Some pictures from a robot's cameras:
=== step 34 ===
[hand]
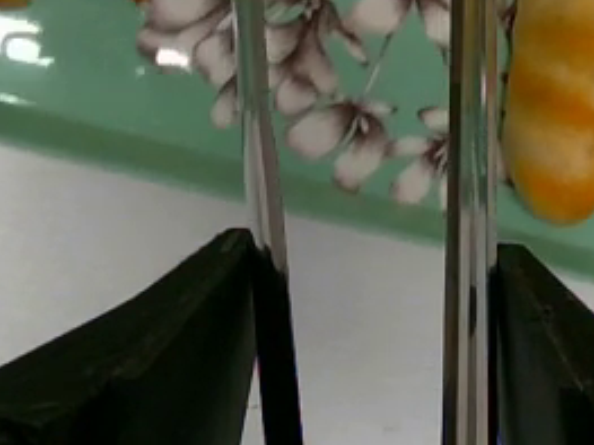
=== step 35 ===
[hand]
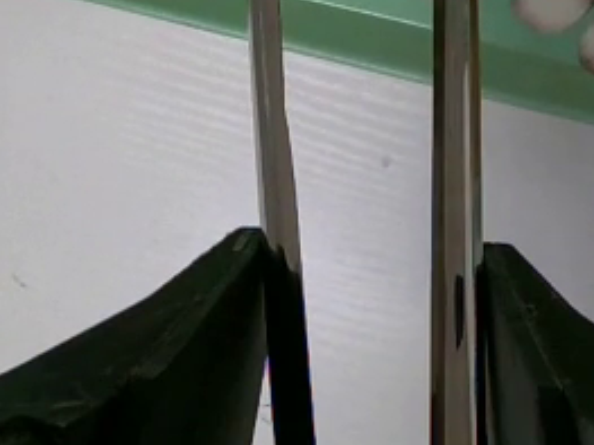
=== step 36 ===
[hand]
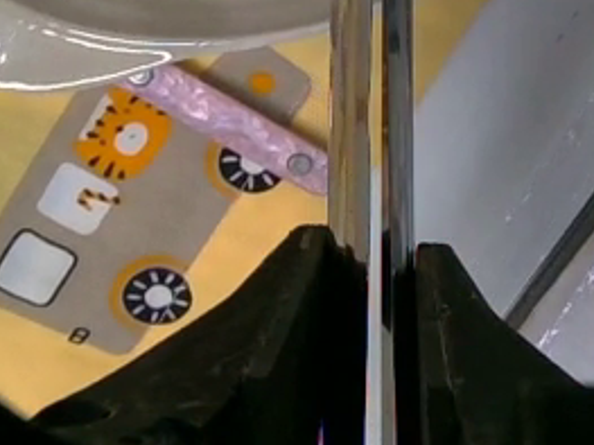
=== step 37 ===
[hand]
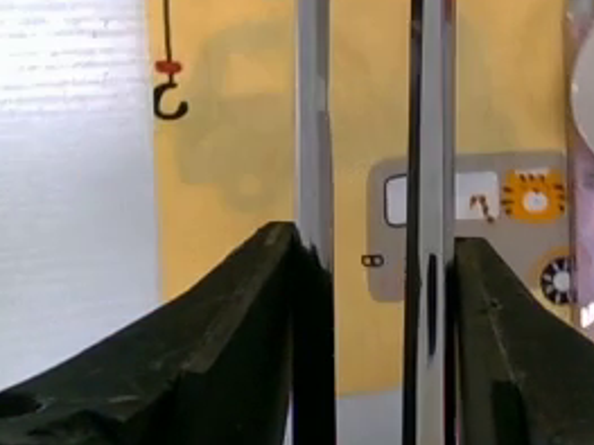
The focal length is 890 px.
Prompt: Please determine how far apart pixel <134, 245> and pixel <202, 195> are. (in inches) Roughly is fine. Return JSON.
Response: {"result_in": 1}

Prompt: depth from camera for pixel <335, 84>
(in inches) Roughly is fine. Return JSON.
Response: {"result_in": 11}

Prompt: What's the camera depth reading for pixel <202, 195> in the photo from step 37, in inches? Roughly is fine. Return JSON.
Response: {"result_in": 11}

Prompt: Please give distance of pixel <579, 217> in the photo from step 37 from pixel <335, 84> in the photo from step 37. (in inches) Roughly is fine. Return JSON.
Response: {"result_in": 4}

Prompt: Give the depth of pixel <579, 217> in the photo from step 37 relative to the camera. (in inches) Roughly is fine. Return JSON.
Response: {"result_in": 12}

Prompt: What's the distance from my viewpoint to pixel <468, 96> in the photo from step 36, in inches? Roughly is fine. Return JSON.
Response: {"result_in": 9}

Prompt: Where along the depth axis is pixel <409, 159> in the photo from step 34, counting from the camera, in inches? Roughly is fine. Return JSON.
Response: {"result_in": 12}

